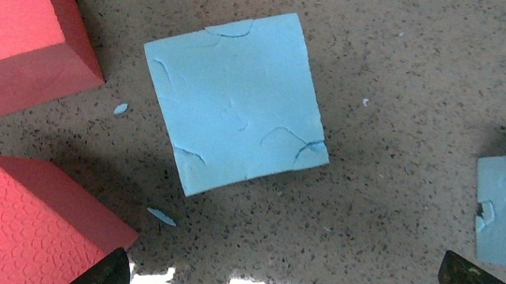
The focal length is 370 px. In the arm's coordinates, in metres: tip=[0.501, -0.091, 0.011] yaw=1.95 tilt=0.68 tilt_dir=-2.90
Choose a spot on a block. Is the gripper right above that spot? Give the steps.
Block: pixel (28, 230)
Going straight down, the gripper lands at: (241, 257)
Gap right in the image ≈ -0.084 m
Gap up in the image ≈ 0.009 m
Image right, in the arm's axes = (cos(yaw), sin(yaw)) = (cos(1.95), sin(1.95)) = (-0.370, 0.929)
Image up, in the arm's axes = (-sin(yaw), cos(yaw)) = (-0.929, -0.370)
Move = gap right × image right + gap up × image up = -0.084 × (-0.370, 0.929) + 0.009 × (-0.929, -0.370) = (0.023, -0.081) m
New position = tip + move = (0.501, -0.091) + (0.023, -0.081) = (0.524, -0.172) m
Distance to move = √(0.023² + (-0.081)²) = 0.084 m
Lined up (within 0.02 m)? 0.084 ≥ 0.02, so no
